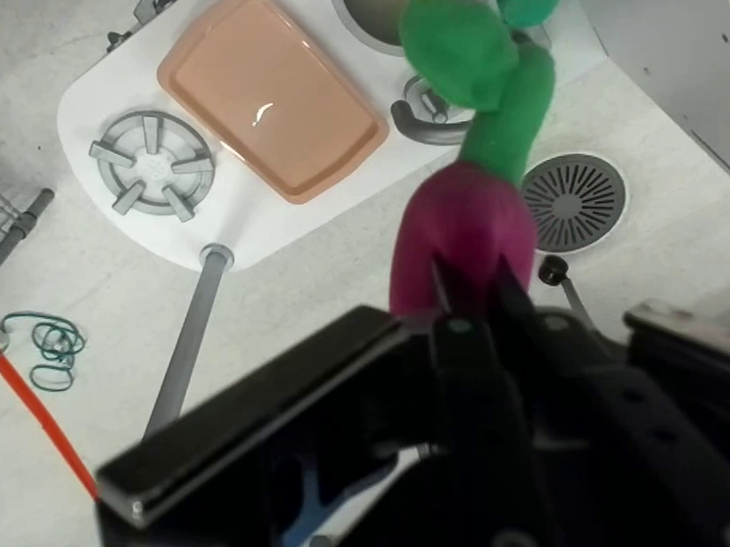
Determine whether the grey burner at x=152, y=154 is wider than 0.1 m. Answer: yes
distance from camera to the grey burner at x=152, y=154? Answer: approx. 74.6 cm
